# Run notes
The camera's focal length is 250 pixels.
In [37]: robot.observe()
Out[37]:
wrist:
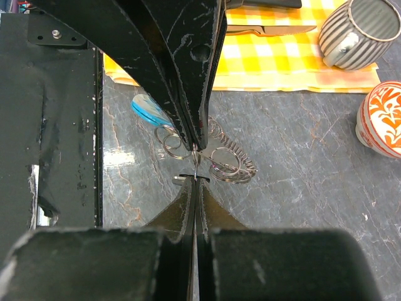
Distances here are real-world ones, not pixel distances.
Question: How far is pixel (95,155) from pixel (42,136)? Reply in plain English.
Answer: Around 64 mm.

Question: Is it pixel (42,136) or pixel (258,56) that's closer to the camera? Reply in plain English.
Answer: Looks like pixel (42,136).

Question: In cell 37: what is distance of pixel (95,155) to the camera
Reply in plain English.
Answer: 294 mm or so.

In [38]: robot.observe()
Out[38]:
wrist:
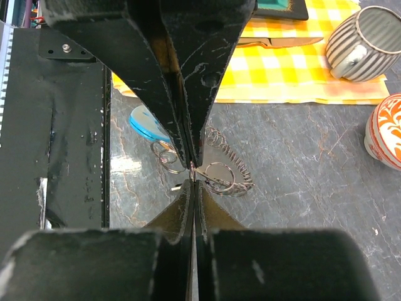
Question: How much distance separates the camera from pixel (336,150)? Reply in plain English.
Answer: Estimated at 362 mm.

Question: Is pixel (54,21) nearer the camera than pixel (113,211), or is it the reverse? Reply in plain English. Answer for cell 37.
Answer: Looks like pixel (113,211).

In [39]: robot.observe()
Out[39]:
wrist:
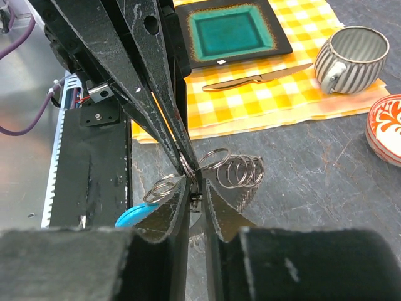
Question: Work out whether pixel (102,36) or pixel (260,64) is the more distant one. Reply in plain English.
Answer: Farther: pixel (260,64)

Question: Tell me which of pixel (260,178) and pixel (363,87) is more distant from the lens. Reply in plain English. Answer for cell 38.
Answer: That would be pixel (363,87).

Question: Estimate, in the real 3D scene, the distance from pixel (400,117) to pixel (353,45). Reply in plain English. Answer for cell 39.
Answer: About 140 mm, straight-line.

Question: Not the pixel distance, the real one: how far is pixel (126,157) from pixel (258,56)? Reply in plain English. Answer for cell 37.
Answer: 248 mm

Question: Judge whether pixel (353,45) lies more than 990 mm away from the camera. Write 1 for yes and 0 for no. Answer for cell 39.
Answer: 0

